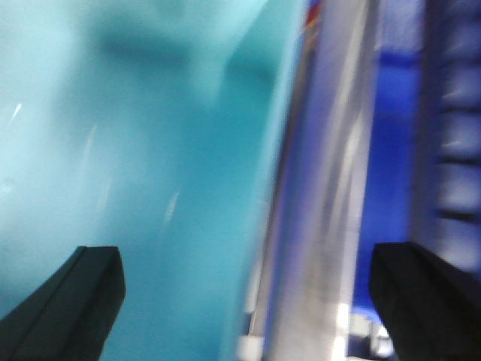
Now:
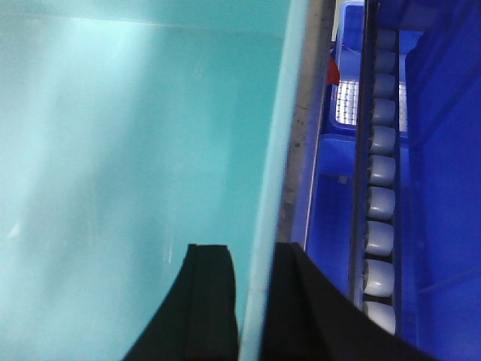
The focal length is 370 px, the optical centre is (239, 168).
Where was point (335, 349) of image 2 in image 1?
on the gripper
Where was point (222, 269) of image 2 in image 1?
on the gripper
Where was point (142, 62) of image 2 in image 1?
out of view
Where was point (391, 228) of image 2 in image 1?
[478, 231]
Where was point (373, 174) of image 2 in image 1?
[453, 140]
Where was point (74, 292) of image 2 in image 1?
out of view
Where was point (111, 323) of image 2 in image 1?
out of view
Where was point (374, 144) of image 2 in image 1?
[455, 88]
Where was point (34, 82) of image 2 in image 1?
out of view
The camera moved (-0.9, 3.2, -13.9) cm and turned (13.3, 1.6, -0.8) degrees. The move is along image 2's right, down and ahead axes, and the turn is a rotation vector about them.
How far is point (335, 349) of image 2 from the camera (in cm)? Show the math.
In image 1: it moves with the camera, so can't triangulate
Estimated depth ≈ 7.0 cm
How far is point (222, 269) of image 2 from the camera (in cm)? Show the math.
In image 1: it moves with the camera, so can't triangulate
Estimated depth ≈ 9.6 cm
